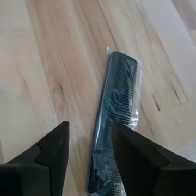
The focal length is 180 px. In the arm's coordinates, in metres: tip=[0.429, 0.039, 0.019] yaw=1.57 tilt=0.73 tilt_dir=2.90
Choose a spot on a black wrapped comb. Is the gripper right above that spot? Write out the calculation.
Black wrapped comb: pixel (116, 103)
Spot straight below the gripper: (78, 136)
Gap right in the image ~ 0.033 m
Gap up in the image ~ 0.028 m
Image right, in the arm's axes = (cos(yaw), sin(yaw)) = (cos(1.57), sin(1.57)) = (0.001, 1.000)
Image up, in the arm's axes = (-sin(yaw), cos(yaw)) = (-1.000, 0.001)
Move = gap right * image right + gap up * image up = 0.033 * (0.001, 1.000) + 0.028 * (-1.000, 0.001) = (-0.028, 0.033) m
New position = tip + move = (0.429, 0.039) + (-0.028, 0.033) = (0.401, 0.072) m
Length of the move = sqrt((-0.028)**2 + 0.033**2) = 0.043 m
Lined up (within 0.02 m)? 0.043 >= 0.02, so no
